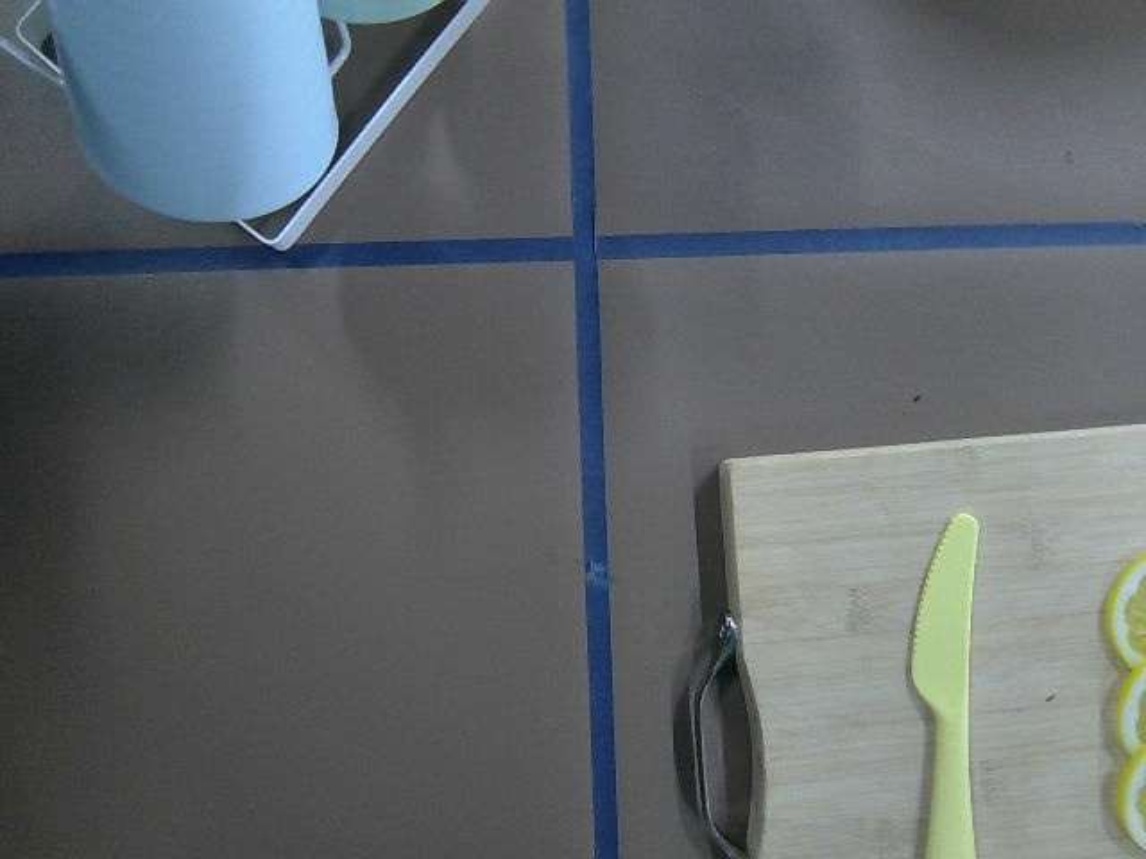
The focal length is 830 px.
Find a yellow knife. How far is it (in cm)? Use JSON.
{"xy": [940, 645], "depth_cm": 33.2}
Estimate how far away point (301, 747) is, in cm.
33.6
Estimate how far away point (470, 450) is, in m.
0.34
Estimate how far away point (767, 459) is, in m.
0.33
